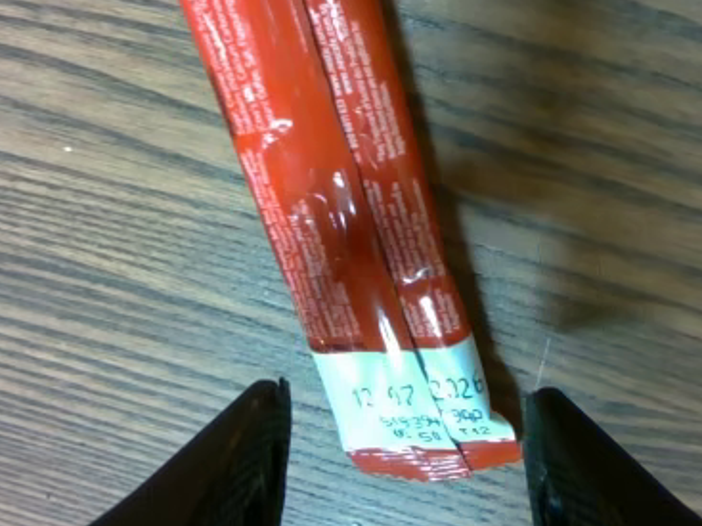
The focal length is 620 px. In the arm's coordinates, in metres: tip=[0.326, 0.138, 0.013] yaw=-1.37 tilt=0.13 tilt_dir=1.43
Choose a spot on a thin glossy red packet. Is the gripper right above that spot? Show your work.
Thin glossy red packet: at (280, 0)
Where the gripper would land: (413, 375)
Offset right in the image ≈ -0.019 m
Offset up in the image ≈ 0.060 m
Image right, in the arm's axes = (cos(yaw), sin(yaw)) = (cos(-1.37), sin(-1.37)) = (0.199, -0.980)
Image up, in the arm's axes = (-sin(yaw), cos(yaw)) = (0.980, 0.199)
Move = offset right × image right + offset up × image up = -0.019 × (0.199, -0.980) + 0.060 × (0.980, 0.199) = (0.055, 0.031) m
Goal = tip + move = (0.326, 0.138) + (0.055, 0.031) = (0.381, 0.169) m
Distance to move = √(0.055² + 0.031²) = 0.063 m
Lined up (within 0.02 m)? 0.063 ≥ 0.02, so no
